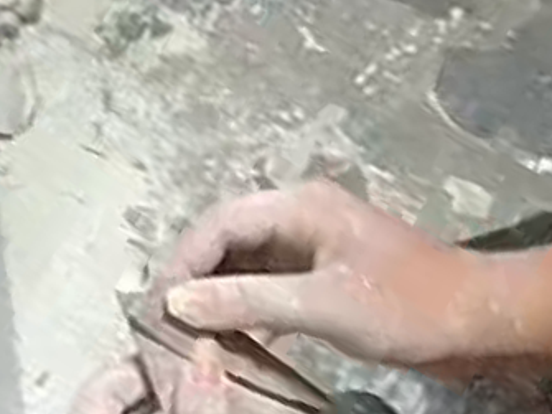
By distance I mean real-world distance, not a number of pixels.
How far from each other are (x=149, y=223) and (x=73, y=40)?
297 mm

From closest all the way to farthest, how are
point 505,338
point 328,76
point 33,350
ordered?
point 505,338
point 33,350
point 328,76

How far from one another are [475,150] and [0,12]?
0.723m

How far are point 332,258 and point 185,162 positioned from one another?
114.0 centimetres

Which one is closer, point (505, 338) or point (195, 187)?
point (505, 338)

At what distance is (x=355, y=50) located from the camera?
1585mm

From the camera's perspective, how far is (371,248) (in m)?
0.418

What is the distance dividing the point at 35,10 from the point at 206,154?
330 mm

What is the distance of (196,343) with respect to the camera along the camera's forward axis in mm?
418

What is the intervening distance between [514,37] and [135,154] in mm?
589

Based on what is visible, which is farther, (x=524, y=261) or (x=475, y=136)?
(x=475, y=136)

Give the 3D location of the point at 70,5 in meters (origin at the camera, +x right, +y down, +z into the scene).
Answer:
(-0.306, -0.299, 1.558)

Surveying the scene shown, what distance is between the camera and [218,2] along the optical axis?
1.591 m

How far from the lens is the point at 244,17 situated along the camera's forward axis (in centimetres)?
159.1

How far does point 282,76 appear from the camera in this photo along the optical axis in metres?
1.573

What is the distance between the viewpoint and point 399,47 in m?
1.589

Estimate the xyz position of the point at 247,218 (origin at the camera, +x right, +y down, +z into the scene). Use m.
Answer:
(-0.012, 0.005, 0.436)

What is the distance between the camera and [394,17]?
1.599 meters

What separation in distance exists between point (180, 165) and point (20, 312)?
1.026ft

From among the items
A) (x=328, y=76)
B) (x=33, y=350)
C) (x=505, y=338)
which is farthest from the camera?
(x=328, y=76)

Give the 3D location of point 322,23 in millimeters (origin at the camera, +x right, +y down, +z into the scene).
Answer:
(69, -274, 1596)

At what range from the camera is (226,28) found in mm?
1585

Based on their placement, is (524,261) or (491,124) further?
(491,124)
